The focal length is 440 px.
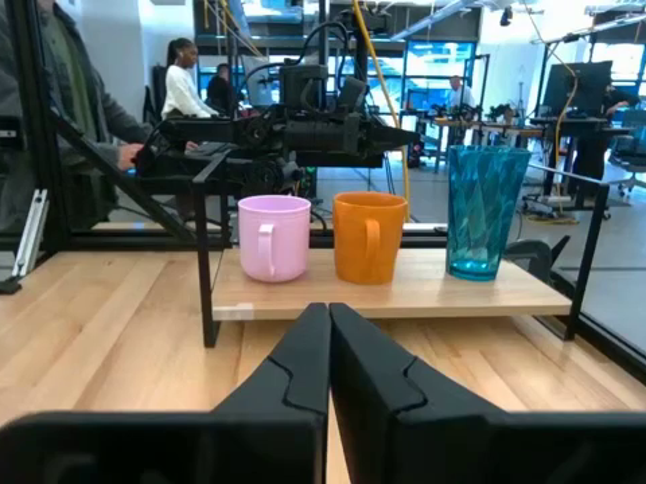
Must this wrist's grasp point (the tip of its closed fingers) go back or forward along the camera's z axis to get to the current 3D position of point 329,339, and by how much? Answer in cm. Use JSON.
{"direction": "back", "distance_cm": 2.5}

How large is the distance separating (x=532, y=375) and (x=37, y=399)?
0.465 metres

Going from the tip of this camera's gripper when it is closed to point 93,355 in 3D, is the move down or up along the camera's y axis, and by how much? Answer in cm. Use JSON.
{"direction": "down", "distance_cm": 9.9}

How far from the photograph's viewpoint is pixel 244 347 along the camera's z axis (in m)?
0.469

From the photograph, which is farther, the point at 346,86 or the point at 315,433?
the point at 346,86

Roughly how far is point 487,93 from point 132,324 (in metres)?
5.341

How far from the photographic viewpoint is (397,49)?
504.7 cm

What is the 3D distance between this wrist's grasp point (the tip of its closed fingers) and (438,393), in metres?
0.047

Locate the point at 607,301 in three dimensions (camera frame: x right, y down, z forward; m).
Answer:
(1.731, 0.366, 2.784)

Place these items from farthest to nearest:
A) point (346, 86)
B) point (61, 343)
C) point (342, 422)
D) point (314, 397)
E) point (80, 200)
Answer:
point (80, 200) > point (346, 86) > point (61, 343) > point (342, 422) > point (314, 397)

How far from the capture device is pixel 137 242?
0.741 m

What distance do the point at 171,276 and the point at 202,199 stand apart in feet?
0.891

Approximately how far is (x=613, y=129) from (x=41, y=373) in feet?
16.825

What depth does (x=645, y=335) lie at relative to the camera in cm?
240.4

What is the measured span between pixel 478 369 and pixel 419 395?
0.428 meters

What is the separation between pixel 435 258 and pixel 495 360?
0.196 m

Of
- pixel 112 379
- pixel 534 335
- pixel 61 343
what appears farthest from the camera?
pixel 534 335

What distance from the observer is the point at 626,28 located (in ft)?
15.398

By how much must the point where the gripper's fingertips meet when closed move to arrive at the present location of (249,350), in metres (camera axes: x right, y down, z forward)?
(-0.082, 0.097, 0.354)

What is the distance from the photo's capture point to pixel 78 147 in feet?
2.214

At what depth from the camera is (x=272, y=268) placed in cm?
50.2

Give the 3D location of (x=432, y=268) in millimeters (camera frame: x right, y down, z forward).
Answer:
(145, 35, 598)

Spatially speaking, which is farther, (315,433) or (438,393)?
(438,393)

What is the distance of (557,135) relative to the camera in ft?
14.710

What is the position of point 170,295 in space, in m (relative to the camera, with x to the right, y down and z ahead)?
(-0.209, 0.072, 0.583)

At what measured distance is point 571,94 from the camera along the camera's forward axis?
14.517 ft
